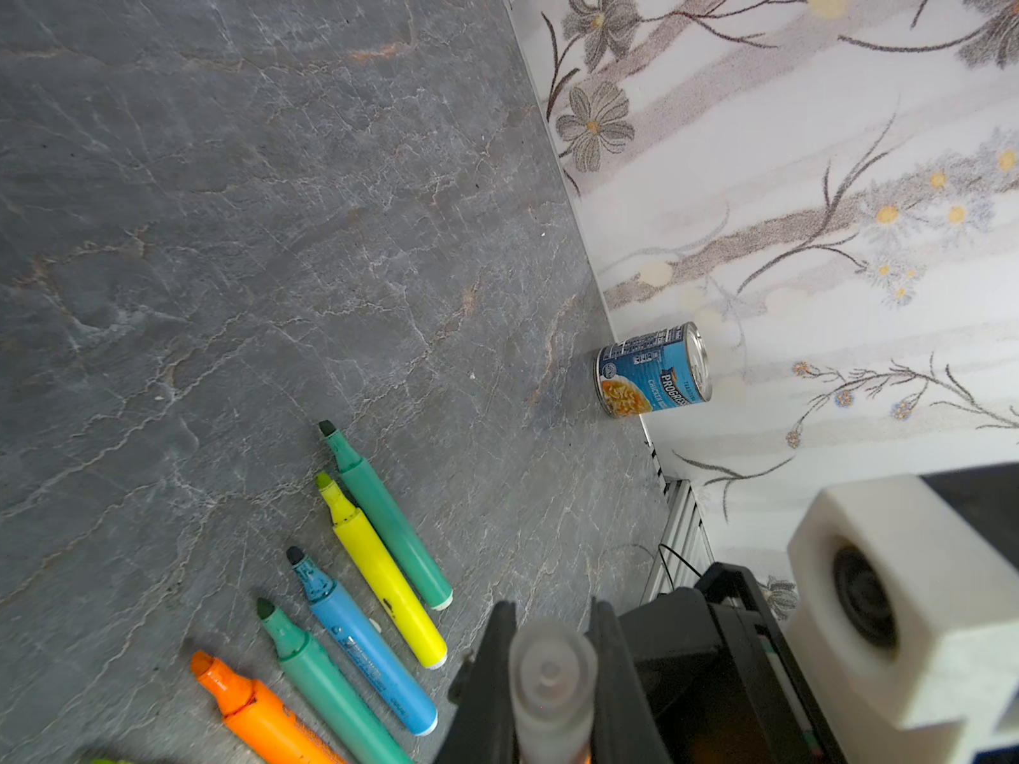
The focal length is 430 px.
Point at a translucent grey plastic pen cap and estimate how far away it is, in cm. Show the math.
Location: (552, 668)
Edge pixels: (510, 691), (595, 691)
Apparent span = 595 - 510 = 85 px
Actual span: about 1.3 cm
Depth = focal length * actual span / apparent span = 430 * 1.3 / 85 = 6.6 cm
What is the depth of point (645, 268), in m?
0.611
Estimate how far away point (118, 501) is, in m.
0.155
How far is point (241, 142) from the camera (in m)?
0.215
